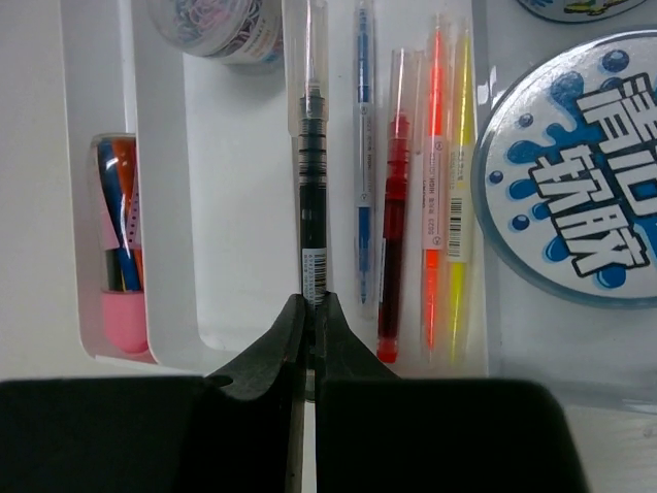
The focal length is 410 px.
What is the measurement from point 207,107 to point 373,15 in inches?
4.49

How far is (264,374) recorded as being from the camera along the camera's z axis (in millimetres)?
77

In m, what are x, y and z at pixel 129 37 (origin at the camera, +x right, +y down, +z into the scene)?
(-0.140, -0.147, 0.285)

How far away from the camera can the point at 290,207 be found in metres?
0.221

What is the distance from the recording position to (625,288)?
9.3 centimetres

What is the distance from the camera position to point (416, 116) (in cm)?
18.2

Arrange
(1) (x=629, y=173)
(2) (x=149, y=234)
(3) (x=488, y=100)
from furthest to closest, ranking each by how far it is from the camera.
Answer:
(2) (x=149, y=234) → (3) (x=488, y=100) → (1) (x=629, y=173)

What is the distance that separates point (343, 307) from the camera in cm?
20.7

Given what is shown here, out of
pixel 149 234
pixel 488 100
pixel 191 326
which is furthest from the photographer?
pixel 191 326

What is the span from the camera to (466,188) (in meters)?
0.170

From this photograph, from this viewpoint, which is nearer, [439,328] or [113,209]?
[439,328]

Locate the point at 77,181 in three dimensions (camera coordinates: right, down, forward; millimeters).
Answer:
(-163, -42, 264)

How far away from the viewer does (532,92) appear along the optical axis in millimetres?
102

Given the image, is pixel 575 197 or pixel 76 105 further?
pixel 76 105

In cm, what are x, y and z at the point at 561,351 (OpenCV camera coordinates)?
(9.3, 4.2, 16.0)

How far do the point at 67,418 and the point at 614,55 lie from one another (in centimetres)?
12.1

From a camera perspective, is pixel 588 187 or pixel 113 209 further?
pixel 113 209

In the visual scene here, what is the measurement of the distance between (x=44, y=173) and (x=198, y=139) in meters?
0.205

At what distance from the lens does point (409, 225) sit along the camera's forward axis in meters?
0.188

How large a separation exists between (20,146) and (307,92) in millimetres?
380

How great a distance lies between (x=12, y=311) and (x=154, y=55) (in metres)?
0.323

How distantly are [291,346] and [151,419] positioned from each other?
64 mm

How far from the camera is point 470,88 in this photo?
0.169 meters
